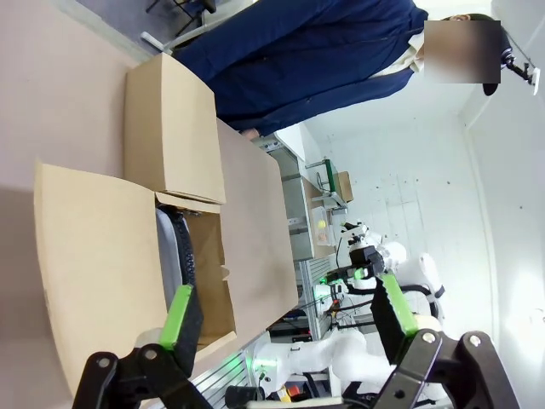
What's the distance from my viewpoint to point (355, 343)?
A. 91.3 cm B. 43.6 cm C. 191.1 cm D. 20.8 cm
A

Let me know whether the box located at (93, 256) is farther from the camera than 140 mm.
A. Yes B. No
A

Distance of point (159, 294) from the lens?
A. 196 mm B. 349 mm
B

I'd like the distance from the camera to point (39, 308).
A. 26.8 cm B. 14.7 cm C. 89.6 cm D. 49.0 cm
A

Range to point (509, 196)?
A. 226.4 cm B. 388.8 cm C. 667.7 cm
A

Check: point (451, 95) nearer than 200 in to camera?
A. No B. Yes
B

